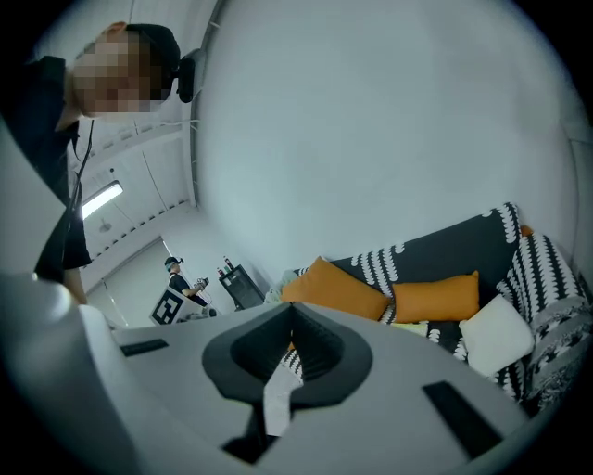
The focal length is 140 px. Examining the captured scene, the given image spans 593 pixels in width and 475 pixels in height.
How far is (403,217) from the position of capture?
52.3 centimetres

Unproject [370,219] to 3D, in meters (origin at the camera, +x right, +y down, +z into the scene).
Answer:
(0.365, -0.081, 0.636)

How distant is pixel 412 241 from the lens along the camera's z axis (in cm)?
52.3

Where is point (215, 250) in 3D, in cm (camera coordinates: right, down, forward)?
(-166.2, 31.1, 266.8)

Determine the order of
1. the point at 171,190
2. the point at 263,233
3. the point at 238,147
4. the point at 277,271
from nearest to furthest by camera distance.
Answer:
the point at 238,147, the point at 263,233, the point at 277,271, the point at 171,190

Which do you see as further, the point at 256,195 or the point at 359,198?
the point at 256,195

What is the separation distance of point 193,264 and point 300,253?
2474mm

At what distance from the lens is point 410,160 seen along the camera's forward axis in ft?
1.326

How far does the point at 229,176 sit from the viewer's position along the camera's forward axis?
132.8cm

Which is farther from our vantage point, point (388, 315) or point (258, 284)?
point (258, 284)

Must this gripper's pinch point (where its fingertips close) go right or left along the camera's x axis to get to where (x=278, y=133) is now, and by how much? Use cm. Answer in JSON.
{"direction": "left", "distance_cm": 9.4}

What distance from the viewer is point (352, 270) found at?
78.5 cm

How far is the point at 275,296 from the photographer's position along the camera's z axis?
1.152 metres

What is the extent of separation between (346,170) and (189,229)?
3190 mm

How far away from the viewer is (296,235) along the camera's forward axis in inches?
42.54

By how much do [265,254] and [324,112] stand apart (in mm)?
1503

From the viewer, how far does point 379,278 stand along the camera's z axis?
2.149ft

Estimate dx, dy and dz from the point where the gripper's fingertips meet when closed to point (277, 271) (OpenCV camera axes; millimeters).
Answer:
(-217, 386, 1592)

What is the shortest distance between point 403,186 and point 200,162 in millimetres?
2378

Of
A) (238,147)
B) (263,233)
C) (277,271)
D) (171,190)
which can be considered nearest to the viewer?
(238,147)

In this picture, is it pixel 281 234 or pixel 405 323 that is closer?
pixel 405 323

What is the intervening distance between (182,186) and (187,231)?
3.033 feet

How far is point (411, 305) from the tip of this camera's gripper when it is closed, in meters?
0.649

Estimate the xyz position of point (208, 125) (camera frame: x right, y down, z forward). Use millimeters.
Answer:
(-955, -1204, 1144)

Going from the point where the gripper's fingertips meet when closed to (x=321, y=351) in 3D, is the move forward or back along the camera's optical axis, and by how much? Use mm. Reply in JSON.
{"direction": "back", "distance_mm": 35}

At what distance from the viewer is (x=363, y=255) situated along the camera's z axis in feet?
2.427

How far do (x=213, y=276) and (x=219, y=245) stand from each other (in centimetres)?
64.0
